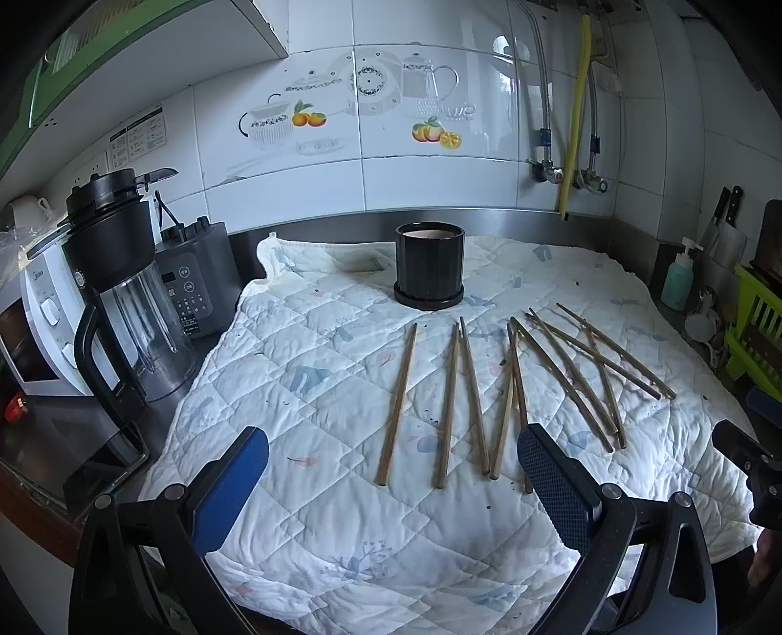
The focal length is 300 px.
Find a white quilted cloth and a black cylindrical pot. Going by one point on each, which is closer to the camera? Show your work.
White quilted cloth: pixel (327, 552), depth ≈ 17.9 cm
Black cylindrical pot: pixel (430, 250), depth ≈ 40.0 cm
Depths: 17.9 < 40.0
Answer: white quilted cloth
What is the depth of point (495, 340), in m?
0.376
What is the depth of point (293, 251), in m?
0.550
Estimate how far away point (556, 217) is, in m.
0.575
